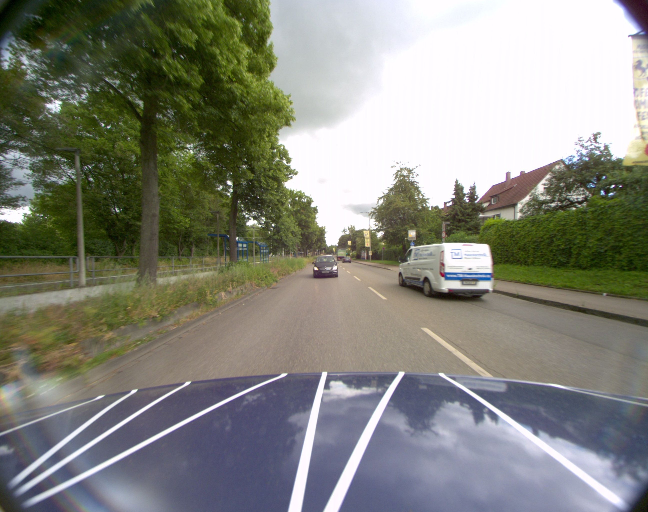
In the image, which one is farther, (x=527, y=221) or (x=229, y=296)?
(x=527, y=221)

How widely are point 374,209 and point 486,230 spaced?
741 inches

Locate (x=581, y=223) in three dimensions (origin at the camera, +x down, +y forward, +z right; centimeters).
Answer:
(-160, 1034, 1164)

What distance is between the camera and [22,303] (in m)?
5.20

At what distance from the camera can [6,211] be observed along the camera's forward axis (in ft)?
42.0

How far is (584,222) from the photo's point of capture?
10.2m

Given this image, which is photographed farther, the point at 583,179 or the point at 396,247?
the point at 396,247

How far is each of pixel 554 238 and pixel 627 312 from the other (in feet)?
23.3

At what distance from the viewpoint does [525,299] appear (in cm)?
799

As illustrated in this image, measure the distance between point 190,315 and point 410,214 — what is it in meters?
28.1

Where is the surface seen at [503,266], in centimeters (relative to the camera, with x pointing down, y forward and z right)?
(24, 643, 503)

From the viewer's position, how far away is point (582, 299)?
776 cm

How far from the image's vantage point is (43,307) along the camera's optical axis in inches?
222

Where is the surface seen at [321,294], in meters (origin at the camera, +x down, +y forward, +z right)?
(1.51, 9.71, -0.17)

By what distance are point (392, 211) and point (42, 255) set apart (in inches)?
1238

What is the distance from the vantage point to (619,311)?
20.1ft

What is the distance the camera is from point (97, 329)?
3843 mm

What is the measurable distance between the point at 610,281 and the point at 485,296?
21.2 feet

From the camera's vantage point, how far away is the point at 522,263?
44.6 feet

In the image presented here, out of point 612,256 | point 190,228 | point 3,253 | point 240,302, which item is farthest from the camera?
point 190,228

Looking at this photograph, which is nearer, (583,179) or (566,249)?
(566,249)

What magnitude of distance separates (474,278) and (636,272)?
774 centimetres

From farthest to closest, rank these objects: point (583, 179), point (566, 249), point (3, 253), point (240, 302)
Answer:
point (3, 253), point (583, 179), point (566, 249), point (240, 302)
